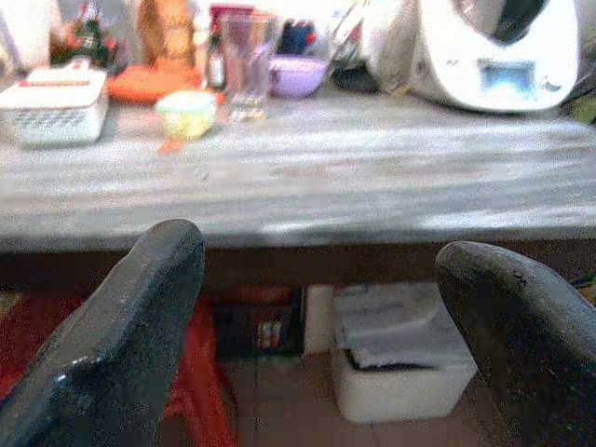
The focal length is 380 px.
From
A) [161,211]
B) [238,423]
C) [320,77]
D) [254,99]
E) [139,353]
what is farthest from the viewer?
[238,423]

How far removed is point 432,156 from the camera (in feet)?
1.56

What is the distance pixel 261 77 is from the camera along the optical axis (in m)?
0.57

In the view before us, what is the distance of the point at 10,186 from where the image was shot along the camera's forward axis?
37.1cm

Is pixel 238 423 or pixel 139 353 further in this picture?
pixel 238 423

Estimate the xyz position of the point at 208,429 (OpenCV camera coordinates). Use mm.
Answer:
(-156, 344, 623)

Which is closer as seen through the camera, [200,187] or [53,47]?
[200,187]

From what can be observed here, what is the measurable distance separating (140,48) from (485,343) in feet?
2.83

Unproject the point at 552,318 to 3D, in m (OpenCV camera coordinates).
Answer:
(0.043, 0.017, 0.065)

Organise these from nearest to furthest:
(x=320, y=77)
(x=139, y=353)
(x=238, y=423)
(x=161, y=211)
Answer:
1. (x=139, y=353)
2. (x=161, y=211)
3. (x=320, y=77)
4. (x=238, y=423)

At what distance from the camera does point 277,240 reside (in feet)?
1.05

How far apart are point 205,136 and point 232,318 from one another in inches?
23.39

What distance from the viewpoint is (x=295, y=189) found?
38.3 cm

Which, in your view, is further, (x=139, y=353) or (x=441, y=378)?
(x=441, y=378)

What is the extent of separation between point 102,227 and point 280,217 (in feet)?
0.49

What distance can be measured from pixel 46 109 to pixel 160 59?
385 mm

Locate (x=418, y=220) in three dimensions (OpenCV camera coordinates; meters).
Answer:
(0.103, -0.002, 0.337)

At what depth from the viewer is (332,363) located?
0.94 metres

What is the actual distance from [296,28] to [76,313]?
85.9 cm

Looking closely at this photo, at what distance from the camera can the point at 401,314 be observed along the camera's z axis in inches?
33.53

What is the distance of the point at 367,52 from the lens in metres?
0.84

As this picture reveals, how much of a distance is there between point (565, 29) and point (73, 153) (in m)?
0.84

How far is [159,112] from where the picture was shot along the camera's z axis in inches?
19.00
